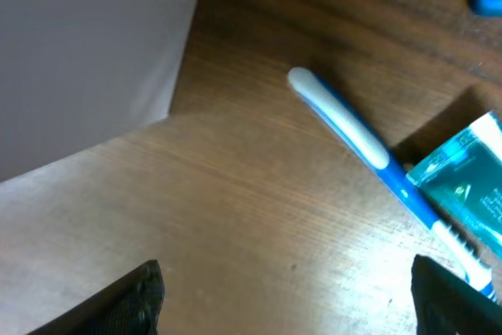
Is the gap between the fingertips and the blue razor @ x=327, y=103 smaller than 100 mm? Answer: yes
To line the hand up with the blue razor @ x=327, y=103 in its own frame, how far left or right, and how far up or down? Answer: right: 19 mm; up: 46 mm
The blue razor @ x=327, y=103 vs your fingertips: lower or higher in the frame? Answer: higher
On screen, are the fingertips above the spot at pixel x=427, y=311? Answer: yes
